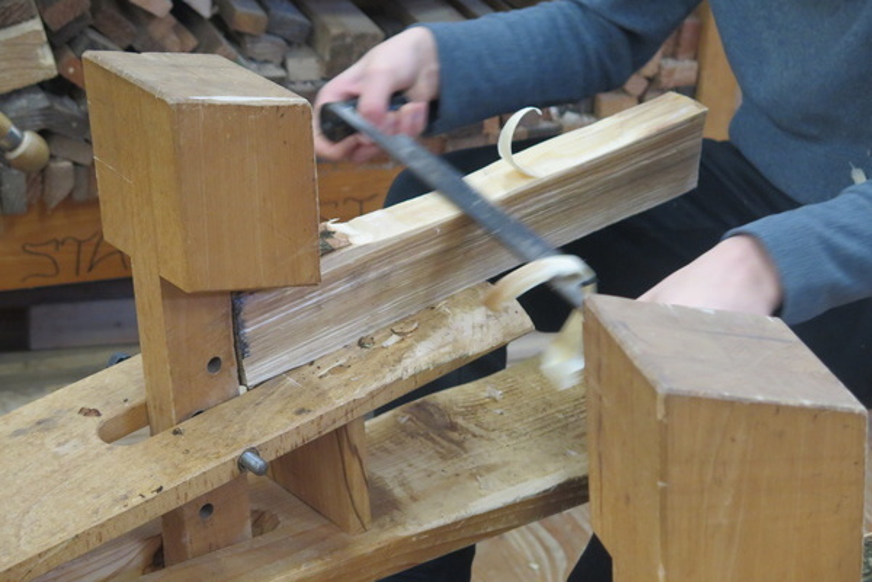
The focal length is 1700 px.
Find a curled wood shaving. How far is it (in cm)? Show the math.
Pixel: (570, 333)
Edges: (531, 262), (573, 386)
Apparent size = √((573 - 531)² + (386 - 262)²) = 131 px
Real size ≈ 8.7 cm
Depth = focal length × real size / apparent size = 1700 × 8.7 / 131 = 112.9 cm
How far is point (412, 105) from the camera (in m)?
1.496
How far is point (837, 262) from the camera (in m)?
1.198
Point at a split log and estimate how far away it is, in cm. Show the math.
Pixel: (458, 248)
Edges: (244, 344), (702, 121)
Apparent size = √((702 - 244)² + (344 - 121)²) = 509 px
Real size ≈ 38.7 cm
Depth = focal length × real size / apparent size = 1700 × 38.7 / 509 = 129.3 cm
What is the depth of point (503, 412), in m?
1.342
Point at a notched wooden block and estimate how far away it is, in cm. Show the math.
Pixel: (204, 169)
Edges: (99, 53), (305, 282)
Apparent size = √((305 - 99)² + (282 - 53)²) = 308 px
Real size ≈ 20.4 cm
Depth = focal length × real size / apparent size = 1700 × 20.4 / 308 = 112.6 cm
